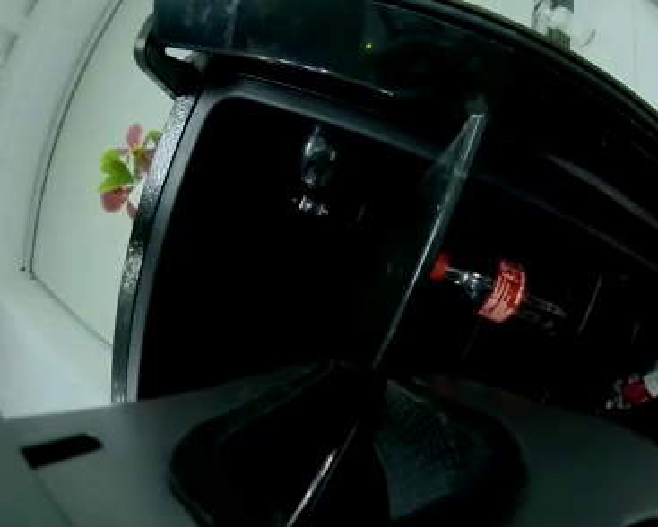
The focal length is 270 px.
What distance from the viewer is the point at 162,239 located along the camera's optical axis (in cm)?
17.1

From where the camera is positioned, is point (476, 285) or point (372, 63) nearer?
point (372, 63)

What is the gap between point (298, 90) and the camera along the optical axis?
0.14 metres

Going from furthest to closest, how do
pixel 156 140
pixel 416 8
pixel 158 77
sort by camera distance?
1. pixel 156 140
2. pixel 158 77
3. pixel 416 8

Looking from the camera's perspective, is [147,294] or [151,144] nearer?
[147,294]

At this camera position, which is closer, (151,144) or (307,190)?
(307,190)

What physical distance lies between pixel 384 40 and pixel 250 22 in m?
0.07

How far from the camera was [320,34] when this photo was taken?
0.304 feet

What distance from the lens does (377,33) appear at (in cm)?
8.5

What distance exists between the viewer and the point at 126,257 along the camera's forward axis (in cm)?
17.9

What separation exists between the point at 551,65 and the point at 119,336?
314 millimetres

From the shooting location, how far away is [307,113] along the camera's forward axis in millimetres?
143

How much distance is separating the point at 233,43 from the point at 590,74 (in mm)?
163

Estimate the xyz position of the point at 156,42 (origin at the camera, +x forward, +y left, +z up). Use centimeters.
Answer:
(11.7, 10.7, 12.7)

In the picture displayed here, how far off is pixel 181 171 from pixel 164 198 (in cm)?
2.3

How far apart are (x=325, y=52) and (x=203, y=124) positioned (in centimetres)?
10.0

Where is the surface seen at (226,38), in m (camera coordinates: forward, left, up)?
(0.105, 0.054, 0.110)

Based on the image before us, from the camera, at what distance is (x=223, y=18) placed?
0.321ft

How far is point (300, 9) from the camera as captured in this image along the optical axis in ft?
0.28

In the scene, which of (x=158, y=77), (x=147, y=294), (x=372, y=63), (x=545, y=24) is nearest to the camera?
(x=372, y=63)

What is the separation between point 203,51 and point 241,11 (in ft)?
0.11

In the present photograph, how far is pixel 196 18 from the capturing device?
0.10m

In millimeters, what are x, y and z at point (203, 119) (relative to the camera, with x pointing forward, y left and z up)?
(156, 85, 92)
